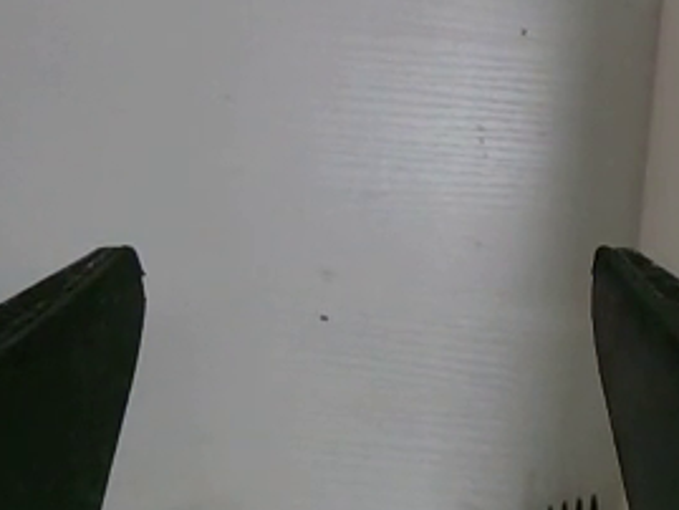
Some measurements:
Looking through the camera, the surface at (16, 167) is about 0.369 m away.
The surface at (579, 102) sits 0.394 m from the camera.
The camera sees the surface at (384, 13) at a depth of 0.383 m.
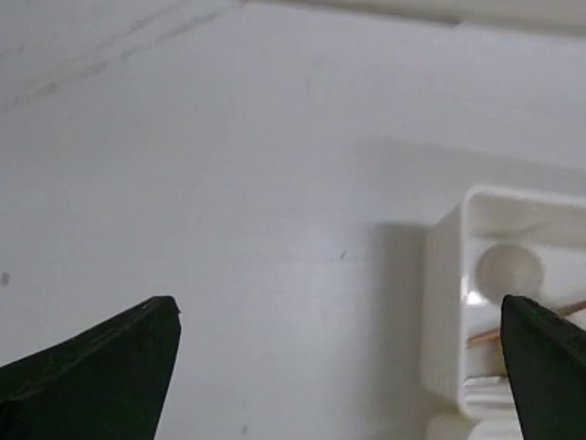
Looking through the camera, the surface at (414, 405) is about 0.408 m away.
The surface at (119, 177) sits 0.409 m from the camera.
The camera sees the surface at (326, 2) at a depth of 0.458 m.
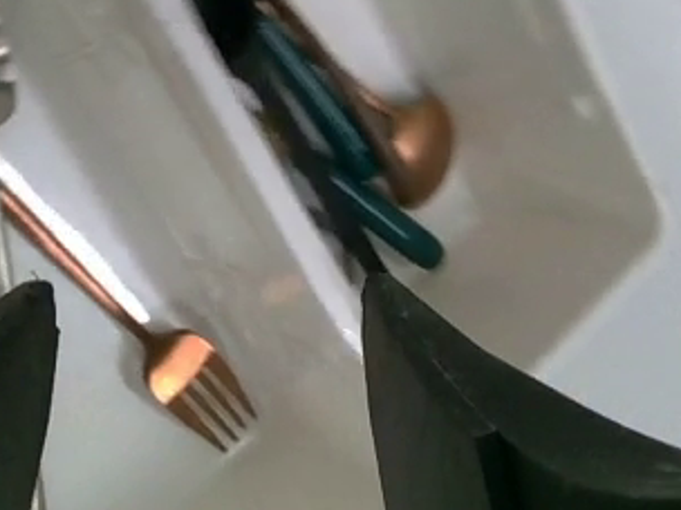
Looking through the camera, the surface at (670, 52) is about 0.492 m away.
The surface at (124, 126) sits 0.294 m from the camera.
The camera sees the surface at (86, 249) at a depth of 0.306 m.
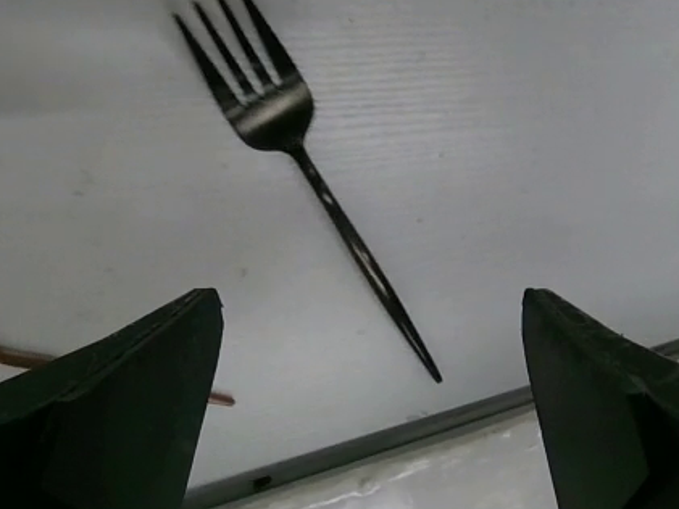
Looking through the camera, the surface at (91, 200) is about 0.197 m away.
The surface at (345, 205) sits 0.231 m from the camera.
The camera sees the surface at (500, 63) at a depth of 0.217 m.
